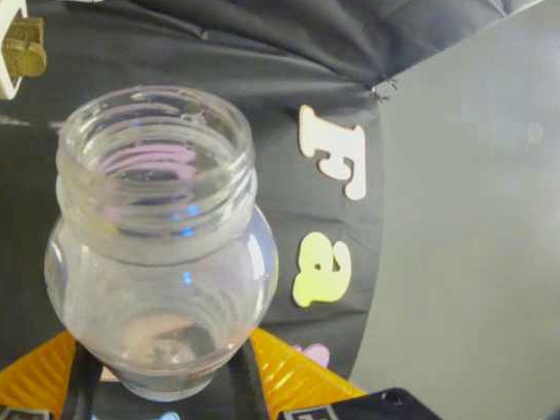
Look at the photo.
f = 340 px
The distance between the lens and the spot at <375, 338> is 1.253 m.
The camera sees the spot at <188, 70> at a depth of 0.893 m.
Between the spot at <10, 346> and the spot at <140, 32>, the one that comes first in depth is the spot at <10, 346>.
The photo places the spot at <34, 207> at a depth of 0.593 m.
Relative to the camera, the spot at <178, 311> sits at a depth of 0.078 m.
